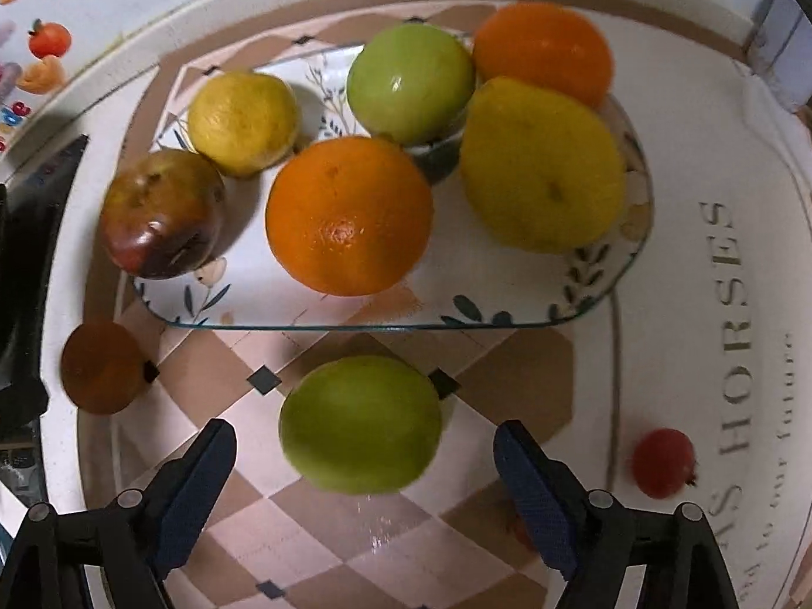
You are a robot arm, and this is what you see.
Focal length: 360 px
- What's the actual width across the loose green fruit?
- 2.3 in
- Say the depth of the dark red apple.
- 5.1 in
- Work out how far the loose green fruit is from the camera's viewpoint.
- 4.3 in
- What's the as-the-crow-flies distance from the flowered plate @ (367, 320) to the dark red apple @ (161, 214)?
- 3.8 in
